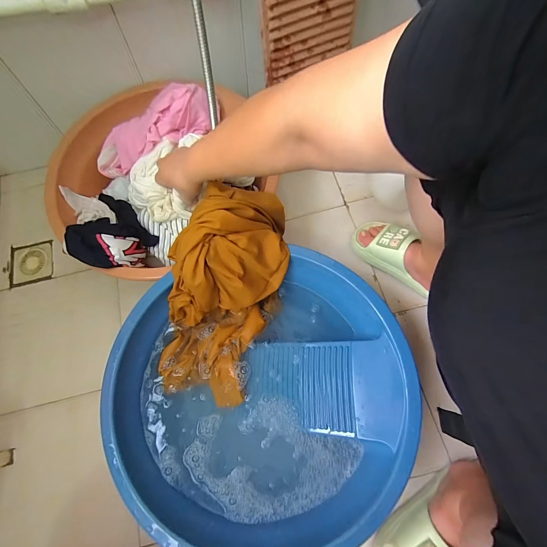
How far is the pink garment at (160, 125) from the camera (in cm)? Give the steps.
Opposite edges: (97, 160), (208, 102)
True size ~ 27.6 cm
Size in the image = sqrt((208 - 97)**2 + (160 - 102)**2) = 125 px
Focal length ~ 270 px
Depth = focal length * true size / size in the image = 270 * 27.6 / 125 = 59.6 cm
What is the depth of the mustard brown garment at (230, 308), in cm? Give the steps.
Opposite edges: (244, 188), (179, 390)
True size ~ 39.0 cm
Size in the image = sqrt((244 - 179)**2 + (390 - 188)**2) = 212 px
Depth = focal length * true size / size in the image = 270 * 39.0 / 212 = 49.7 cm
